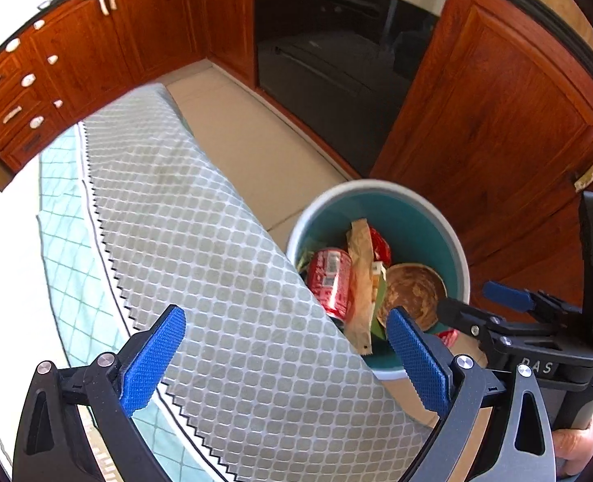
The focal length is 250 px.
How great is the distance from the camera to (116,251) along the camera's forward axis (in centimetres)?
17.5

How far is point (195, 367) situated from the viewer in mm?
148

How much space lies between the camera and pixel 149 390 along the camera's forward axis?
6.7 cm

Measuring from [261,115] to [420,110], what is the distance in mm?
678

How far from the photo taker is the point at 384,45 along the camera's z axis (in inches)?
14.14

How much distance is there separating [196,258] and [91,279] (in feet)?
0.34

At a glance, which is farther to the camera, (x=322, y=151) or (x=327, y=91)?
(x=322, y=151)

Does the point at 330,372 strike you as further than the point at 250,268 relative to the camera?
No

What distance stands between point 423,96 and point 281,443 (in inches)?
21.23

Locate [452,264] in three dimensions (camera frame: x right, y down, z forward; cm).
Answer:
(20.3, 2.9, 28.0)

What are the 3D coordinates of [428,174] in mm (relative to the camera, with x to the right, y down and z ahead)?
(293, -146, 490)

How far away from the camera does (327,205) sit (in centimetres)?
26.3

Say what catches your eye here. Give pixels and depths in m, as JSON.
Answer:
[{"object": "bin", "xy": [450, 236], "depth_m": 0.277}, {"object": "tabletop", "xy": [226, 285], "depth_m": 0.173}]

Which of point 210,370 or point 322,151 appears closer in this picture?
point 210,370

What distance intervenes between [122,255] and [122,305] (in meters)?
0.04

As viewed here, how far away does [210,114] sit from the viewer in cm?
90.0

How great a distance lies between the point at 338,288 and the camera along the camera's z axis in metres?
0.28

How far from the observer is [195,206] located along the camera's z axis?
0.19 metres
